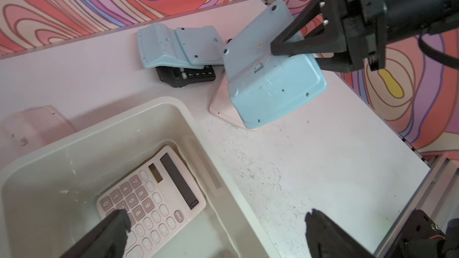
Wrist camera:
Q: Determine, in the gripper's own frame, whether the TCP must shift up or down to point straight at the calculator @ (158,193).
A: Down.
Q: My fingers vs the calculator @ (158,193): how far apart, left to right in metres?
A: 0.092 metres left.
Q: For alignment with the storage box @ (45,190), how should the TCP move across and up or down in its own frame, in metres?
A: 0.213 metres left, 0.099 metres down.
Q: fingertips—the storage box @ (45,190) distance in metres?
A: Roughly 0.259 metres.
